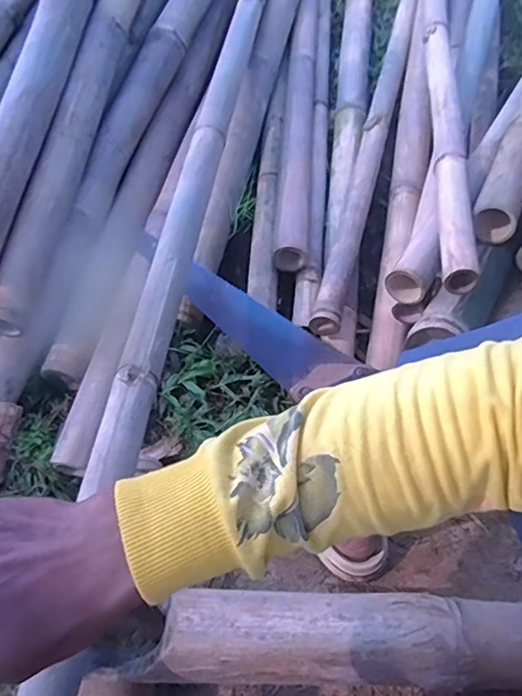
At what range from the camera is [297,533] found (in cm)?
25.0

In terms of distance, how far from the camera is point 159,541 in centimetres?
24.7

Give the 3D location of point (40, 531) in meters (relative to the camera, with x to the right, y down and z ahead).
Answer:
(-0.106, 0.090, 0.262)

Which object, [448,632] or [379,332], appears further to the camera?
[379,332]

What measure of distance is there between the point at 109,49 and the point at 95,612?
992mm

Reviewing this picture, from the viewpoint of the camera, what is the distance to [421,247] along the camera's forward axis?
0.729 meters

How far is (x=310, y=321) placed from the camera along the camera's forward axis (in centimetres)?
83.1

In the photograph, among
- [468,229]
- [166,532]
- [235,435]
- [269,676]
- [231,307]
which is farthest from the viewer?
[231,307]

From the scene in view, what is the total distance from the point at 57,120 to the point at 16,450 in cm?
52.0

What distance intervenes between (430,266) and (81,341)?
52.7 cm

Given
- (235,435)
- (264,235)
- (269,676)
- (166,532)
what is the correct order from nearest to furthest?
1. (166,532)
2. (235,435)
3. (269,676)
4. (264,235)

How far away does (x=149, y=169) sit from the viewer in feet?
3.365

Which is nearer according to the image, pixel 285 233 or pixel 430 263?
pixel 430 263

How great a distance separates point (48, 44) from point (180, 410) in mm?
613

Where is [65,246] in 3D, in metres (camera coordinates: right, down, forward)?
(-0.300, -0.152, 0.872)

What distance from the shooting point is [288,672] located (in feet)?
1.692

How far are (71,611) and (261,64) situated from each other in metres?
1.132

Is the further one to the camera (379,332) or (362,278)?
(362,278)

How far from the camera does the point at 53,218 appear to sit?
865mm

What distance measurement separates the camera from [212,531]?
0.806ft

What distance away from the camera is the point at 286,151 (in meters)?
1.053

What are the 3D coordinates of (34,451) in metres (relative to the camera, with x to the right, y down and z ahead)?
(-0.329, 0.155, 0.799)

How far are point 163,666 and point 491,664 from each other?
33.5 centimetres
